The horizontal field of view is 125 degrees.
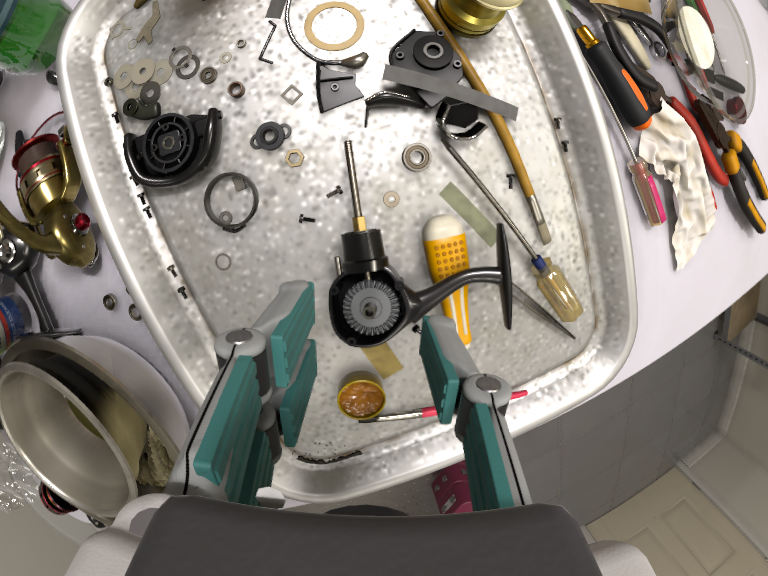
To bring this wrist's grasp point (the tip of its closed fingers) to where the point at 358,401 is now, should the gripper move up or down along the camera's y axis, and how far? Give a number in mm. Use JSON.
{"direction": "down", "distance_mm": 47}

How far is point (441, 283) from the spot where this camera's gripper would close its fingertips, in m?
0.070

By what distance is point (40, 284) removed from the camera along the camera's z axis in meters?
0.173

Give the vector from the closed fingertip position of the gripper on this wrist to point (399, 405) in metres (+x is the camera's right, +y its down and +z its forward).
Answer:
(0.017, 0.054, 0.098)

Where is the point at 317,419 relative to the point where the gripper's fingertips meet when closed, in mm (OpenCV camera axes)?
(-39, 64, 94)

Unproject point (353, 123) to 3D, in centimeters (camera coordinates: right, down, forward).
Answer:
(-1.6, -8.9, 17.5)

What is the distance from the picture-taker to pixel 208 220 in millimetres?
179

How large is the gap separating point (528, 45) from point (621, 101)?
75mm

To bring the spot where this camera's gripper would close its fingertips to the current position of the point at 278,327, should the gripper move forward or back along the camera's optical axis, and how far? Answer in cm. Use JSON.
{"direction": "back", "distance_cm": 3.1}

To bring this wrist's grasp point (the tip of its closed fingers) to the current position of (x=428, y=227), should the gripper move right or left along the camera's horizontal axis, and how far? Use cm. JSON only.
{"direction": "right", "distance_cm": 3.0}

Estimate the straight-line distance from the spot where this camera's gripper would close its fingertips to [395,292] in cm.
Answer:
6.7

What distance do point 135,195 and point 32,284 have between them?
113mm

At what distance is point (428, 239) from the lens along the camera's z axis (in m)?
0.184

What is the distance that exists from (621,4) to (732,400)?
8.890ft

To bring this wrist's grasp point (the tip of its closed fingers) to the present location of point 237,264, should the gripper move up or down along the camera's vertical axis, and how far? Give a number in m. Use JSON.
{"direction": "up", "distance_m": 0.038}

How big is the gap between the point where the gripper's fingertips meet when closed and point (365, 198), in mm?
94

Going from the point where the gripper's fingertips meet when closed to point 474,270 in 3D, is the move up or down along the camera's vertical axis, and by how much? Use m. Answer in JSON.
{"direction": "up", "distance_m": 0.034}

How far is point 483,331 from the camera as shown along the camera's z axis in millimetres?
220

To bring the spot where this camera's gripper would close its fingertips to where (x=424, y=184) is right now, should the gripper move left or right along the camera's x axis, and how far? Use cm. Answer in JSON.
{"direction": "right", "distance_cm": 2.9}

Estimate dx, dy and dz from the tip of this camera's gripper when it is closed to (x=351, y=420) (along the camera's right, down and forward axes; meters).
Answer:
(-0.016, 0.065, 0.097)
